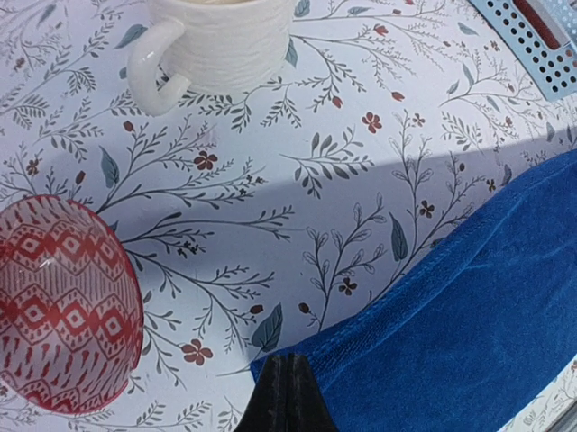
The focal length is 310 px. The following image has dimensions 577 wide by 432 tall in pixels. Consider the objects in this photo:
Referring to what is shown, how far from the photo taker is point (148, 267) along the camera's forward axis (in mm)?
182

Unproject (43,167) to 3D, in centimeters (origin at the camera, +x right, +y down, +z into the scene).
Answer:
(-17.9, -3.2, 17.8)

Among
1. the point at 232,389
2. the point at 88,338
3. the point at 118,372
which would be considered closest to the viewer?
the point at 118,372

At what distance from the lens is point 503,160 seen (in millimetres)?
245

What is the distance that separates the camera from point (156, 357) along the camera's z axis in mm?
173

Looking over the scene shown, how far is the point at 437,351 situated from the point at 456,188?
133mm

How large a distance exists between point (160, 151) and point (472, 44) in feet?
1.109

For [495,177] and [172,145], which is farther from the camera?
[495,177]

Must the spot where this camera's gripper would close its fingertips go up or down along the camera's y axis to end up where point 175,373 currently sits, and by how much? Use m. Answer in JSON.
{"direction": "down", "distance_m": 0.054}

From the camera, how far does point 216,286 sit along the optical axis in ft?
0.615

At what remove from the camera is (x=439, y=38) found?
0.257m

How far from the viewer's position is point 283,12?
0.493 feet

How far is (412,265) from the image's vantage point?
8.30 inches

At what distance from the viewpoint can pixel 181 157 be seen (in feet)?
0.644

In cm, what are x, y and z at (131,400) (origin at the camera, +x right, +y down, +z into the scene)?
(-10.5, 12.9, 16.4)

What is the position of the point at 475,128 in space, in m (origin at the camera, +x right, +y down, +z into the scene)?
(0.178, -0.078, 0.244)

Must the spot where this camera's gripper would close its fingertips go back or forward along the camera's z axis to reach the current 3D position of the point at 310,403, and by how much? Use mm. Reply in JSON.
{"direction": "back", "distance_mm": 30}

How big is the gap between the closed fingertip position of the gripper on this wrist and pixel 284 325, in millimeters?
99

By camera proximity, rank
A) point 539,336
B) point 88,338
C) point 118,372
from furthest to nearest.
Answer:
point 539,336 → point 88,338 → point 118,372

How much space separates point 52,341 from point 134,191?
4.58 inches

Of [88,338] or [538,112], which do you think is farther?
[538,112]

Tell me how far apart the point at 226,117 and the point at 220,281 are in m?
0.112

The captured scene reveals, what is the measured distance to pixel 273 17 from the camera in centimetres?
14.7

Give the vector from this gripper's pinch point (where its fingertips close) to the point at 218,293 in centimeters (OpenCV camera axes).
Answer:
(-4.3, 0.0, 9.3)

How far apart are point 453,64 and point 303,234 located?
233 mm

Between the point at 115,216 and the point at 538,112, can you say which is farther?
the point at 538,112

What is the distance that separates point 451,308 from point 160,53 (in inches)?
10.14
